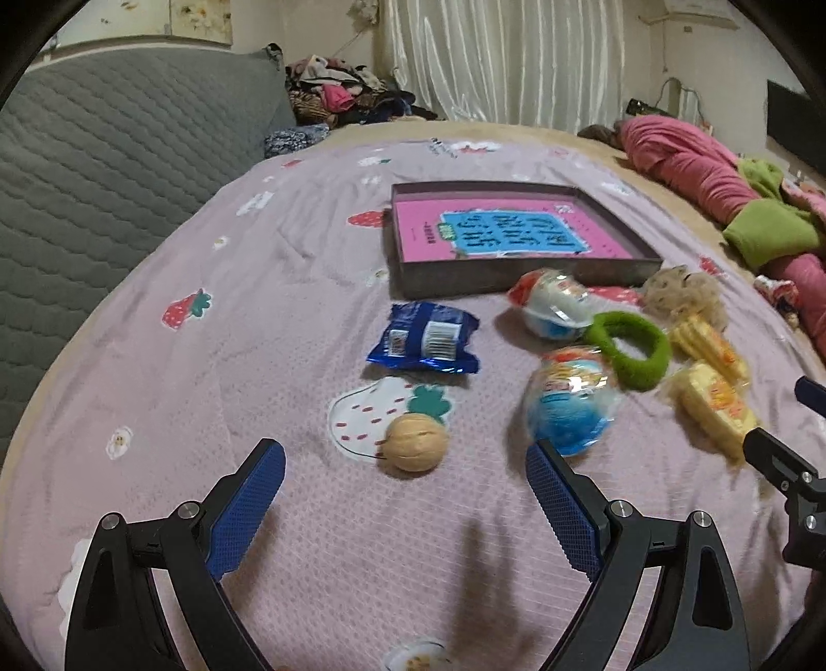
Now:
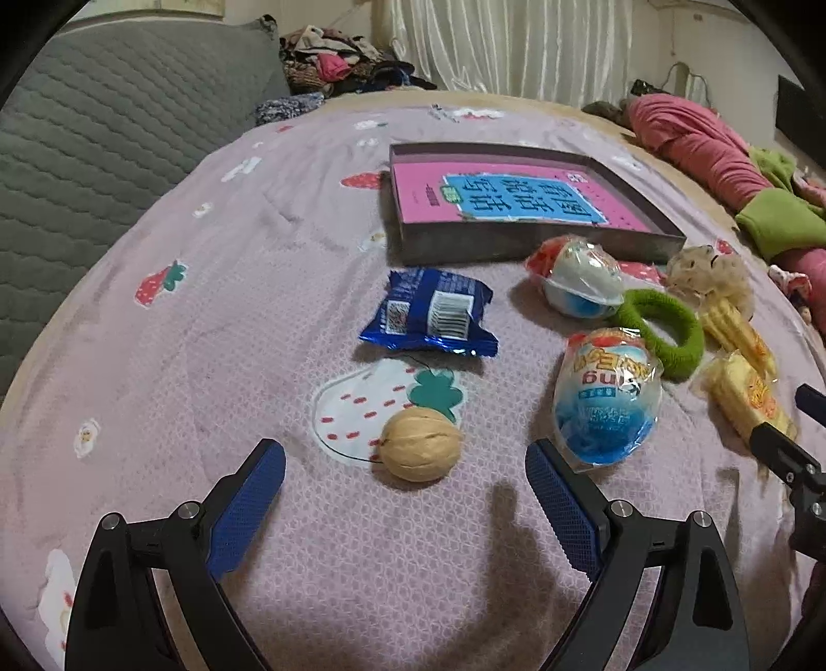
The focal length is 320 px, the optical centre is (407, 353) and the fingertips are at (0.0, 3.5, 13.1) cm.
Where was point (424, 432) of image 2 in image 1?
[417, 430]
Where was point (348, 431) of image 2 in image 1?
[358, 433]
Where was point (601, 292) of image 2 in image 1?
[569, 317]
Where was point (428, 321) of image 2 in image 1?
[422, 346]
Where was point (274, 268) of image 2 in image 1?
[291, 299]
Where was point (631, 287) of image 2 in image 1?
[602, 311]
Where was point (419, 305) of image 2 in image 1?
[416, 332]
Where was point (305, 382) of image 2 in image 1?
[323, 394]
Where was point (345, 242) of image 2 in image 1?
[353, 277]
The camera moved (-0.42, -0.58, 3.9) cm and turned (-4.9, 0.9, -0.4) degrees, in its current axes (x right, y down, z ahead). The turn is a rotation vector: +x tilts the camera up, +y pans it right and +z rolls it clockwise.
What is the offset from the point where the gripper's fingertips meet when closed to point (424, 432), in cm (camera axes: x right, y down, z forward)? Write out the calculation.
In image 1: (417, 430)
Lens distortion: small
Without the rotation = (417, 430) rotated by (4.9, -0.9, 0.4) degrees = (411, 402)
Parallax in y = 402 - 432 = -30 px
Pixels from centre = 402 - 353 = 49 px
Depth = (focal length · move down - pixels from centre · move ahead) / parallax = (320 · (-0.58) - 49 · 3.9) / (-30) = (-185.6 - 191.1) / (-30) = -376.7 / (-30) = 12.6 cm
Right of the camera = (x - centre x) · depth / focal length = (424 - 407) · 12.6 / 320 = 0.7 cm
Down from the camera = (y - centre y) · depth / focal length = (432 - 353) · 12.6 / 320 = 3.1 cm
From the fingertips = (right, down, depth) - fingertips = (0.7, 3.1, 12.6) - (0.0, 3.5, 13.1) = (0.7, -0.4, -0.5) cm
Would the fingertips close on that exact spot? yes
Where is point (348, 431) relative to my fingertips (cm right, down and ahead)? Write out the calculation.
In image 1: (358, 433)
Lens distortion: small
Without the rotation = (358, 433) rotated by (4.9, -0.9, 0.4) degrees = (353, 404)
Parallax in y = 404 - 431 = -27 px
Pixels from centre = 404 - 353 = 51 px
Depth = (focal length · move down - pixels from centre · move ahead) / parallax = (320 · (-0.58) - 51 · 3.9) / (-27) = (-185.6 - 198.9) / (-27) = -384.5 / (-27) = 14.2 cm
Right of the camera = (x - centre x) · depth / focal length = (348 - 407) · 14.2 / 320 = -2.6 cm
Down from the camera = (y - centre y) · depth / focal length = (431 - 353) · 14.2 / 320 = 3.5 cm
From the fingertips = (right, down, depth) - fingertips = (-2.6, 3.5, 14.2) - (0.0, 3.5, 13.1) = (-2.6, 0.0, 1.1) cm
Would the fingertips close on that exact spot? maybe
